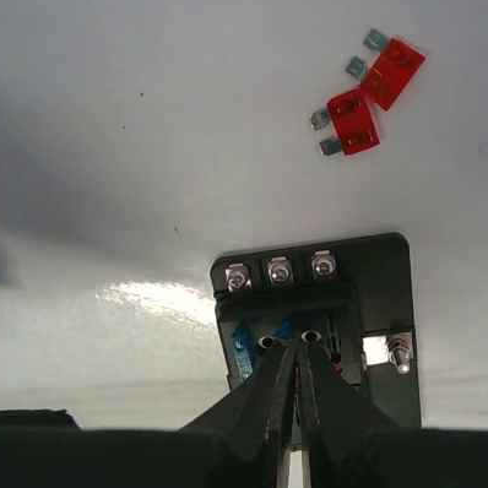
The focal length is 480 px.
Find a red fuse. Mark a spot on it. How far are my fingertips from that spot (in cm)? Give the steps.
Where the fingertips would meet: at (286, 351), depth ≈ 14.9 cm
Red fuse: at (346, 110), depth ≈ 15.3 cm
Ahead = object depth − fingertip depth = 15.3 − 14.9 = 0.4 cm
Right of the fingertips ≈ 1.9 cm
Down from the fingertips ≈ -7.6 cm
Distance = √(ahead² + right² + down²) = √(0.4² + 1.9² + (-7.6)²) = 7.8 cm
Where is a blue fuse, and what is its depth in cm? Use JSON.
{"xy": [240, 337], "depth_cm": 16.4}
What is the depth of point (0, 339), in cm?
18.7
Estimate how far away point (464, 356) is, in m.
0.190
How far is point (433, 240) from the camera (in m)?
0.172
